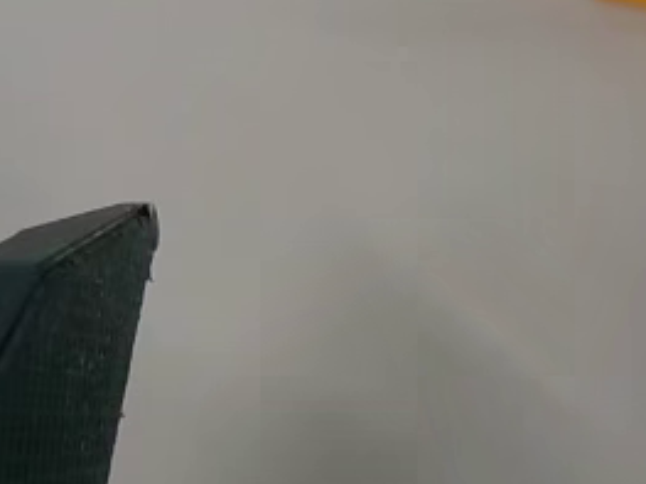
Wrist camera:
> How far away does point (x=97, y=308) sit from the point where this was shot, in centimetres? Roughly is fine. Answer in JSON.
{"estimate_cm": 9}
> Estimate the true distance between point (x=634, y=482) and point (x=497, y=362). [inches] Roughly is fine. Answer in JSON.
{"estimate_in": 1}
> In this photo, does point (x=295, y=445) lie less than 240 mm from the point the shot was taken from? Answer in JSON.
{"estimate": true}
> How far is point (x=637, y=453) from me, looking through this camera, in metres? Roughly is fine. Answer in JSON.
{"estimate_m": 0.12}
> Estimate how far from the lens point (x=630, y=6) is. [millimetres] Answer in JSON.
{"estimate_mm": 205}
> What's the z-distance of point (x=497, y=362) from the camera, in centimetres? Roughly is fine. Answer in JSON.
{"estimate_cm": 13}
